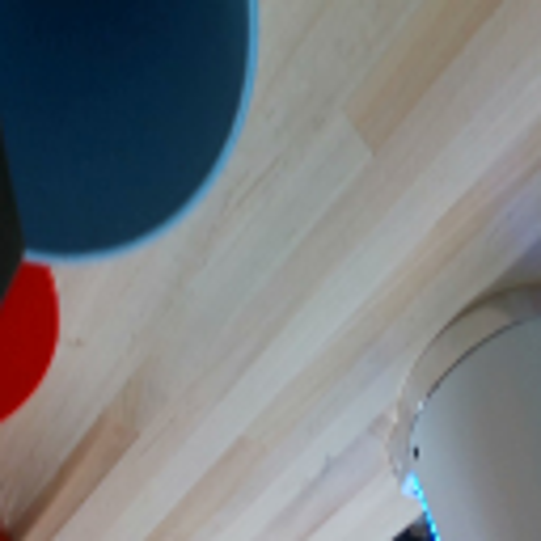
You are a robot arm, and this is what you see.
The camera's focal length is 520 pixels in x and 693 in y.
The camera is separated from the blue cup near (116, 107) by 14.9cm.
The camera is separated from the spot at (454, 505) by 36.5cm.
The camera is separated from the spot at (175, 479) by 38.4cm.
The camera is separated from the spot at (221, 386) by 34.2cm.
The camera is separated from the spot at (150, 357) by 30.8cm.
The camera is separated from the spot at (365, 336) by 35.6cm.
